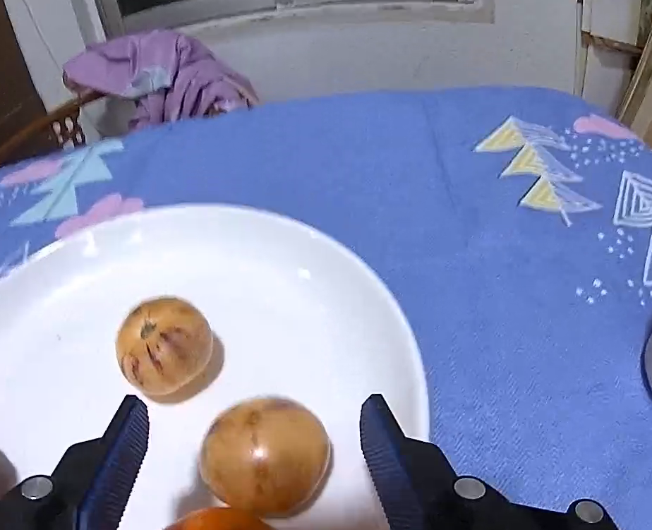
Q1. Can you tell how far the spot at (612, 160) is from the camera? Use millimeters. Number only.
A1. 308

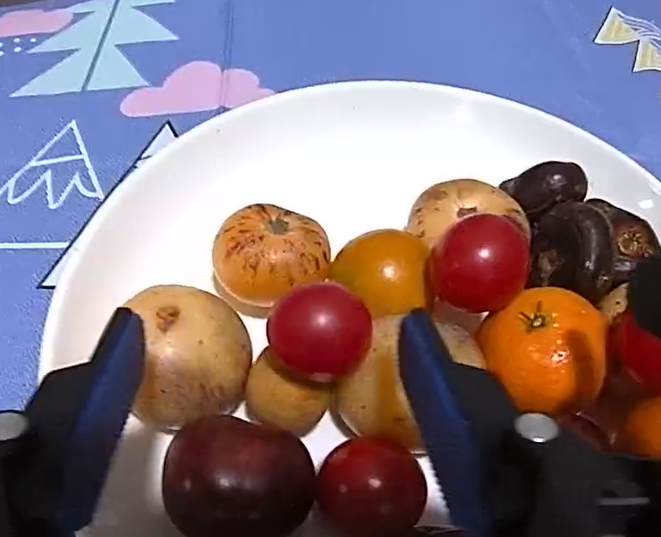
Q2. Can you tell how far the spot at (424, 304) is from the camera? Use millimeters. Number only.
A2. 171

